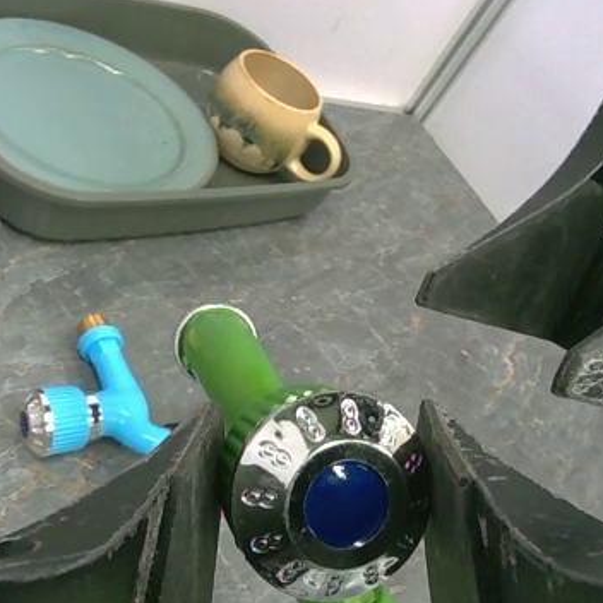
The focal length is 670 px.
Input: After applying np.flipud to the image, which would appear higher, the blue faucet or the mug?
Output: the blue faucet
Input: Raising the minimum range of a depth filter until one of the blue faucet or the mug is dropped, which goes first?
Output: the blue faucet
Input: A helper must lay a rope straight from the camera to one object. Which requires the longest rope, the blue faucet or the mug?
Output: the mug
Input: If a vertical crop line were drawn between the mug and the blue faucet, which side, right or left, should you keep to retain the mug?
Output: right
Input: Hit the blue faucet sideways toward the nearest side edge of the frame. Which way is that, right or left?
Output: left
